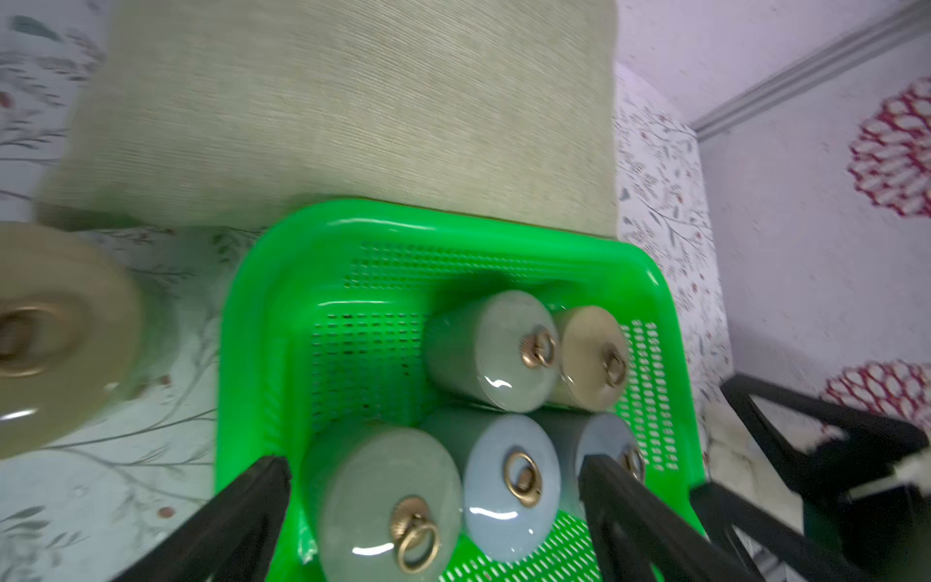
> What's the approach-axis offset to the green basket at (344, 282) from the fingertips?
~15.0 cm
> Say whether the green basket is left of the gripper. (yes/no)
yes
